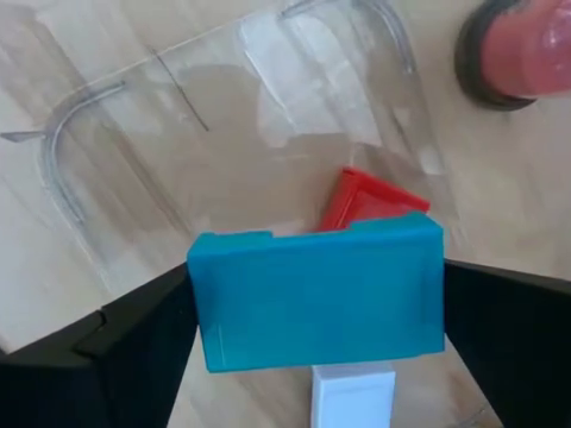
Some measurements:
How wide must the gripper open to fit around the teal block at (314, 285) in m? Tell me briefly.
Somewhere near 0.034 m.

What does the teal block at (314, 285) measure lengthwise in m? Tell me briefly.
0.061 m, roughly.

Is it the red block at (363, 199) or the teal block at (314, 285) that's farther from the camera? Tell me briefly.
The red block lies farther out.

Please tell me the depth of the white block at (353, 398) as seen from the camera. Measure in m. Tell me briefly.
Looks like 0.175 m.

